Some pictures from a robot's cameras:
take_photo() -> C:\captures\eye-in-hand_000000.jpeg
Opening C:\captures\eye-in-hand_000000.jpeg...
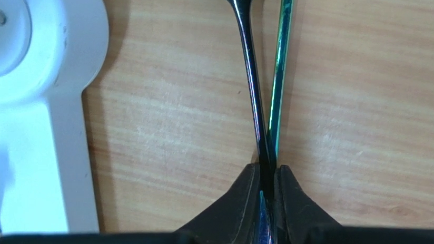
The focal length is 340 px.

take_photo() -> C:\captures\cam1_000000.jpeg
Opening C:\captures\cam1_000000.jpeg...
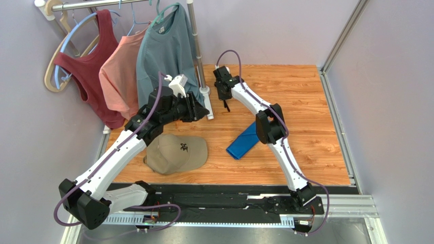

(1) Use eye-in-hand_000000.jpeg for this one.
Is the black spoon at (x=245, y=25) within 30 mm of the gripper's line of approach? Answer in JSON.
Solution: {"estimate": false}
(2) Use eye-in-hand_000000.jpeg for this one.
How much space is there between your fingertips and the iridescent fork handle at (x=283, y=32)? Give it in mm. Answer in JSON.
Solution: {"estimate_mm": 60}
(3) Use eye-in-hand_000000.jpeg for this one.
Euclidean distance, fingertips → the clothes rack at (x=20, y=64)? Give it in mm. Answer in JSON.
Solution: {"estimate_mm": 97}
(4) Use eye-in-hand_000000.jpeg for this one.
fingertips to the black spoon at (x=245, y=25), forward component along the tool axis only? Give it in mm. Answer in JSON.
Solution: {"estimate_mm": 34}
